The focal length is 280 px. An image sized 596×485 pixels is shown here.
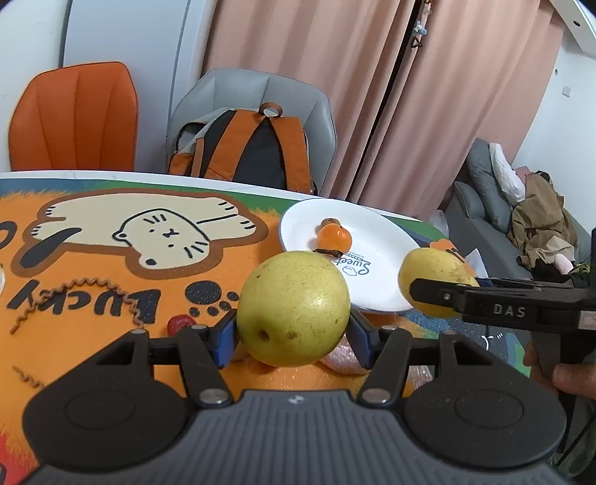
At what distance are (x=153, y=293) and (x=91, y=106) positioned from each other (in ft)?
2.722

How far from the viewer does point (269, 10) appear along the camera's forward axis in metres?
0.974

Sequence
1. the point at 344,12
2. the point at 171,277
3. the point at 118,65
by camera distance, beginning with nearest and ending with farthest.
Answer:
1. the point at 171,277
2. the point at 118,65
3. the point at 344,12

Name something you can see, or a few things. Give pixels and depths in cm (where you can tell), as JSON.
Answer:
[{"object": "yellow-green pear", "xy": [294, 308], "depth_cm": 11.8}, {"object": "printed mat", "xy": [93, 299], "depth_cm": 21.4}, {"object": "orange chair", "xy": [75, 116], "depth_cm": 62.0}, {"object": "brown coiled cord", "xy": [72, 284]}, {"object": "small red fruit", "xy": [181, 323]}]

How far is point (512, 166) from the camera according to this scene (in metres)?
1.856

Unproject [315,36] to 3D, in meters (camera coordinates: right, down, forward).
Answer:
(0.102, -1.056, 1.083)

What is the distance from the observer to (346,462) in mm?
40

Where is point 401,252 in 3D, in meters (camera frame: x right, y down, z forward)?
(0.153, 0.005, 0.378)

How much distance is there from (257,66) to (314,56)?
11.50 inches

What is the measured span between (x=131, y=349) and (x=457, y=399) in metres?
0.102

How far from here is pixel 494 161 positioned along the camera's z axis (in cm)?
164.8

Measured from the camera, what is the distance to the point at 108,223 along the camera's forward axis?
295 millimetres

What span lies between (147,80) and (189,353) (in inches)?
39.98

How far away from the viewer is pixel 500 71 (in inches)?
48.33

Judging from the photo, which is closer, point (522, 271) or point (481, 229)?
point (522, 271)

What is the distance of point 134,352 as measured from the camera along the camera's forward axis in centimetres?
7.5

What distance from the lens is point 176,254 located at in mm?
292

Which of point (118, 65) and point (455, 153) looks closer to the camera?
point (118, 65)
